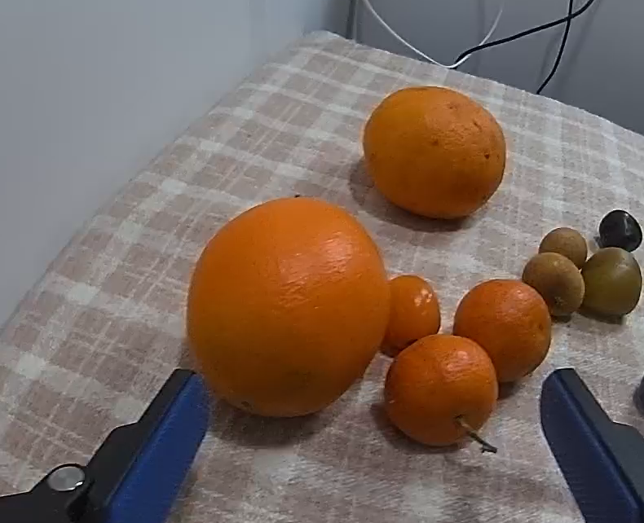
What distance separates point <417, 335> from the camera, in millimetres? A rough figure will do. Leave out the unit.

179

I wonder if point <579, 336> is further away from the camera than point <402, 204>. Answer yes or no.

no

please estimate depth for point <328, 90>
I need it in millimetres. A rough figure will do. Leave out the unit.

333

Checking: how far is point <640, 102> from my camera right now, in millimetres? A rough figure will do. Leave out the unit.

475

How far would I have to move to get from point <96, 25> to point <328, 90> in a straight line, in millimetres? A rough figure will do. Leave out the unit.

184

